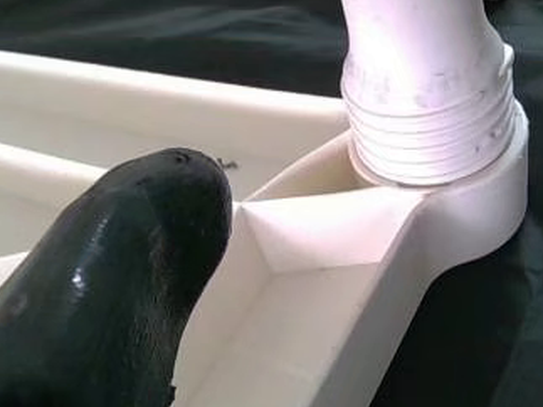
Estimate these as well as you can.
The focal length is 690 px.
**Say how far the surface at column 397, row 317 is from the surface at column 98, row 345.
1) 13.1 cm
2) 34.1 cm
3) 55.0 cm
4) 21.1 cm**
1) 13.1 cm

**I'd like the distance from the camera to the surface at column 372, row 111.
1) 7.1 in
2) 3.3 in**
1) 7.1 in

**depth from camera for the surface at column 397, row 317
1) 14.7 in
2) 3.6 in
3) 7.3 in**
3) 7.3 in

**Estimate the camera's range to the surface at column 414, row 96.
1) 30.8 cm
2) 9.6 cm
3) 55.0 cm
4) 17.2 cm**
4) 17.2 cm

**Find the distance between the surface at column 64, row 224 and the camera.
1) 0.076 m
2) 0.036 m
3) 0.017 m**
1) 0.076 m

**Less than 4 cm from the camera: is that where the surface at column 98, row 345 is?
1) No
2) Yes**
1) No

